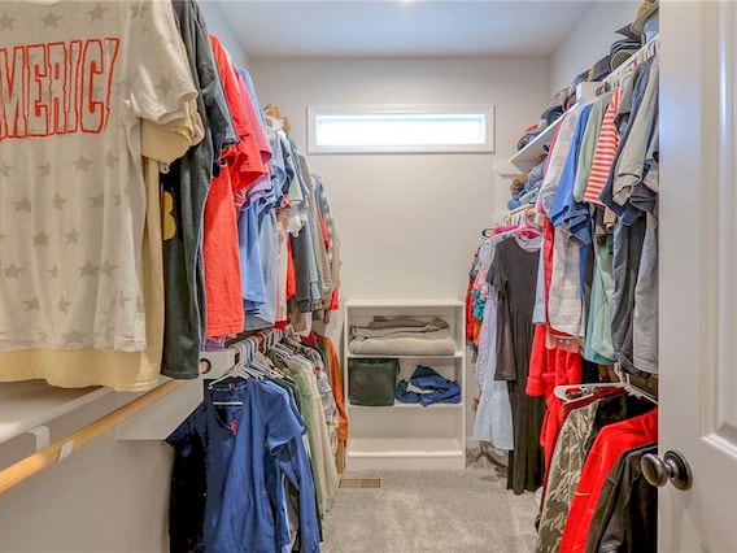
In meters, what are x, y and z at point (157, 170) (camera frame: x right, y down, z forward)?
(-0.39, -0.19, 0.80)

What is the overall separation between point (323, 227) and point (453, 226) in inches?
44.7

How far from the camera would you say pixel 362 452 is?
9.02ft

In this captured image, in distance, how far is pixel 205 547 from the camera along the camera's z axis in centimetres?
144

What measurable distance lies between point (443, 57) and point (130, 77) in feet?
8.71

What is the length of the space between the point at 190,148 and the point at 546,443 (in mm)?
1541

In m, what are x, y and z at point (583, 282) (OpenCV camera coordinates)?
(0.67, 0.02, 1.38)

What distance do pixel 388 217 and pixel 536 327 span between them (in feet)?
4.73

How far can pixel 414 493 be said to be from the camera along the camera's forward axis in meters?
2.37

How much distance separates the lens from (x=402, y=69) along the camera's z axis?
9.90 ft

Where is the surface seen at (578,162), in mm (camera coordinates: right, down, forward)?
(614, -333, 1294)

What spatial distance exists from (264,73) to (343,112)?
1.99 ft

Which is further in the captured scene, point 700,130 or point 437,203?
point 437,203

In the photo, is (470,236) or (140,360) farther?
(470,236)

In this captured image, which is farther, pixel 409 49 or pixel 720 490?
pixel 409 49

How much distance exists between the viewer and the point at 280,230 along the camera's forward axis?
4.97ft

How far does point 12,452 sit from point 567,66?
10.2 feet

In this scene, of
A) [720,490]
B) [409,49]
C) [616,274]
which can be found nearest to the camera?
[720,490]

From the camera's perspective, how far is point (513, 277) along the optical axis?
225 cm

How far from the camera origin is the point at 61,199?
798 mm

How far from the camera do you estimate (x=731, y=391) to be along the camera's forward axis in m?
0.65

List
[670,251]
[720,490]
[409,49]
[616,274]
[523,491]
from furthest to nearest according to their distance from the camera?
[409,49], [523,491], [616,274], [670,251], [720,490]

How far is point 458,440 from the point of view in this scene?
9.30 ft
